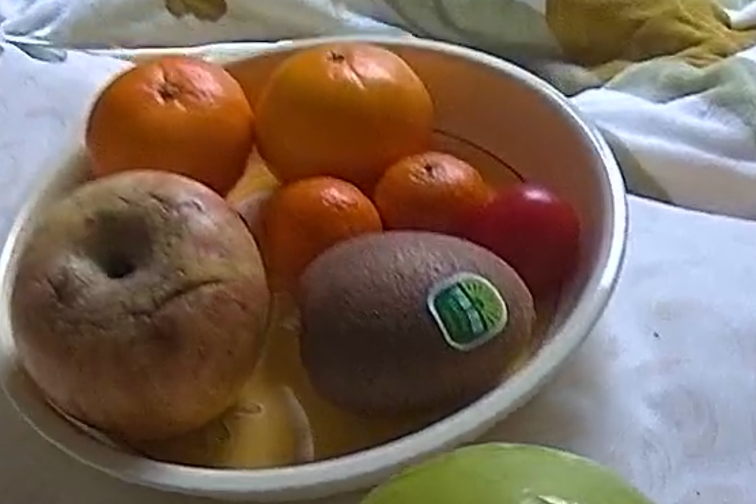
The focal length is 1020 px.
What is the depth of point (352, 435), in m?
0.27
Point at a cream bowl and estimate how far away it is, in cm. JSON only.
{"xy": [571, 337], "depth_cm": 25.7}
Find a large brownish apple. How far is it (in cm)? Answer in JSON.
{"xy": [143, 303], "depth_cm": 23.2}
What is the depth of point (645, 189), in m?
0.55
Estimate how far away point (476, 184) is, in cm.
30.2
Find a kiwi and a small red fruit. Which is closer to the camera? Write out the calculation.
Kiwi: pixel (415, 324), depth ≈ 25.1 cm
Small red fruit: pixel (530, 235), depth ≈ 29.1 cm
Comparison: 25.1 < 29.1
Answer: kiwi
